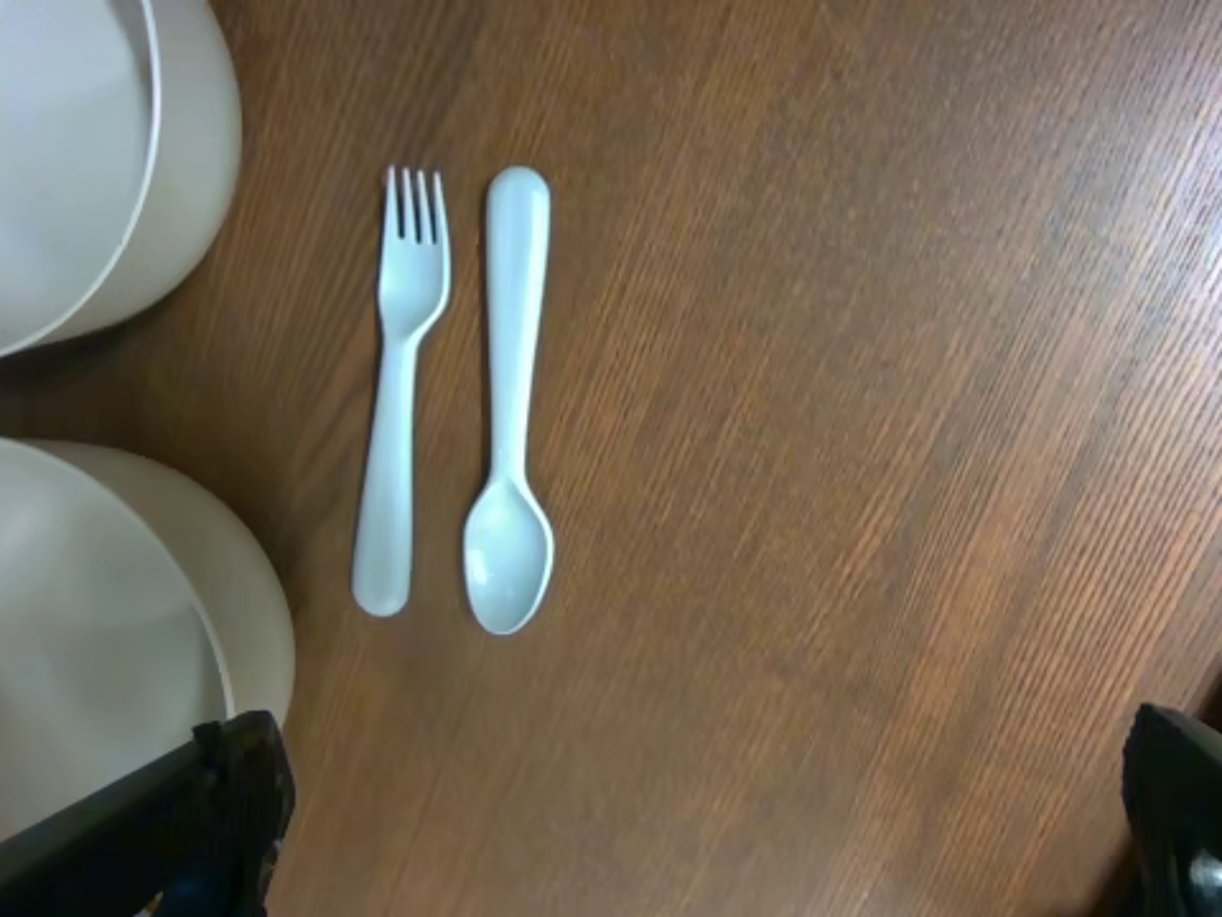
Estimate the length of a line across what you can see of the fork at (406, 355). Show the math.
Real span: about 16.2 cm
Opposite edges: (384, 615), (423, 171)
Span in the image = sqrt((423 - 384)^2 + (615 - 171)^2) = 446 px
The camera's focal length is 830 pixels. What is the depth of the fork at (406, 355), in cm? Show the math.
Distance from the camera = focal length * real span / span in the image = 830 * 16.2 / 446 = 30.1 cm
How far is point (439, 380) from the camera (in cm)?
29.8
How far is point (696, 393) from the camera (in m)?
0.287
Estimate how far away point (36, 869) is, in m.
0.061
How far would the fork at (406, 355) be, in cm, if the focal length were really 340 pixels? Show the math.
Distance from the camera = focal length * real span / span in the image = 340 * 16.2 / 446 = 12.3 cm
